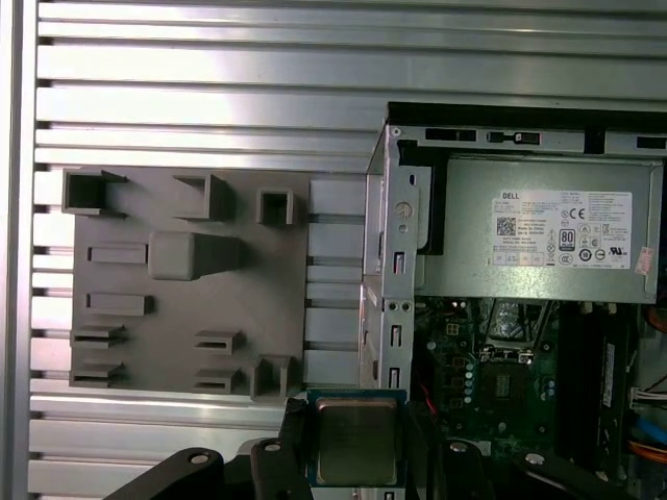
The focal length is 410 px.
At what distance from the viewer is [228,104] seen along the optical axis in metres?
0.39

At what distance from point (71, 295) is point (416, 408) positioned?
0.38m

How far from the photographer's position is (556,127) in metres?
0.21

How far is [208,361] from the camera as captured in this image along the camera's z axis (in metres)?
0.38

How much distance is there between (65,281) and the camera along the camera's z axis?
39.2cm

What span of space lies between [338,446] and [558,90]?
1.258 feet

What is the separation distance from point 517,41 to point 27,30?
1.518 ft

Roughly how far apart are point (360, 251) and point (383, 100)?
0.467 feet

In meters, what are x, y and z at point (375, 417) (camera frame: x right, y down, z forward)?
(0.015, 0.059, 0.149)

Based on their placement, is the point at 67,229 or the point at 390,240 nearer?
the point at 390,240

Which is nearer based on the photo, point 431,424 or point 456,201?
point 431,424

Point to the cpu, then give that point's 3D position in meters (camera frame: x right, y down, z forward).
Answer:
(356, 440), at (0.008, 0.067, 0.148)

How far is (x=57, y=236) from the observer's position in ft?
1.28

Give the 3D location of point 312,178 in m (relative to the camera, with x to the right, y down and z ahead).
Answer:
(-0.020, -0.071, 0.385)

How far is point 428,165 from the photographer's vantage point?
21.4 cm

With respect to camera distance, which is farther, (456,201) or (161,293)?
(161,293)

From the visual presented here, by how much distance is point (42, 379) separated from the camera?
39.3cm

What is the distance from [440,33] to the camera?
38.1 cm
